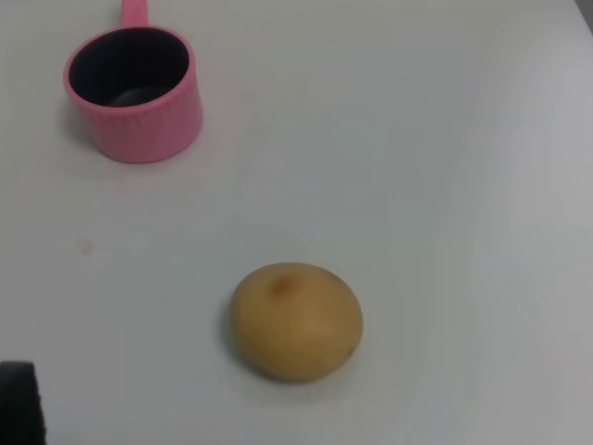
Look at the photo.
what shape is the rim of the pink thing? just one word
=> round
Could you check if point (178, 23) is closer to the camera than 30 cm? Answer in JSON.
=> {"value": false}
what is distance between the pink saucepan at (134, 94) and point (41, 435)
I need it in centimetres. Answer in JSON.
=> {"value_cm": 43.7}
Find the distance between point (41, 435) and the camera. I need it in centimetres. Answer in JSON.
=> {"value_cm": 12.0}
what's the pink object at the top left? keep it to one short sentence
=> it looks like a small saucepan.
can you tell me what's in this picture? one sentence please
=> a small pink pan with a dark inside and a yellowish-brown, potato-like lump are sitting on a white surface.
